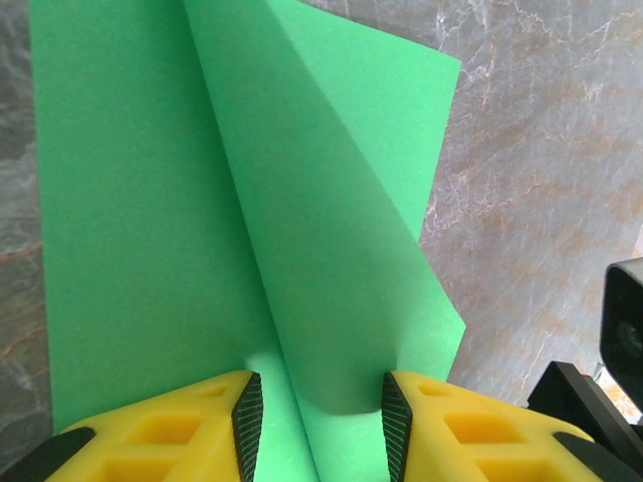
1. what is distance of the spot at (170, 390) to the camera
79 millimeters from the camera.
2. The spot at (636, 196) vs the spot at (576, 419), which is nearer the lens?
Closer: the spot at (576, 419)
3. Can you measure the spot at (392, 72) to the spot at (91, 185)?
approx 71 millimeters
